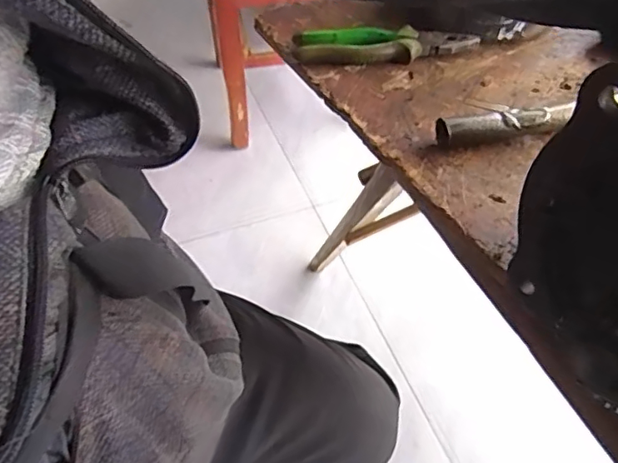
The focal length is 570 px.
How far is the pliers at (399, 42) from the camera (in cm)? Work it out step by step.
Edge pixels: (292, 45), (480, 45)
True size across the view ≈ 20.0 cm
Size in the image = 480 − 292 = 188 px
Distance = focal length × true size ÷ size in the image = 570 × 20.0 ÷ 188 = 60.6 cm
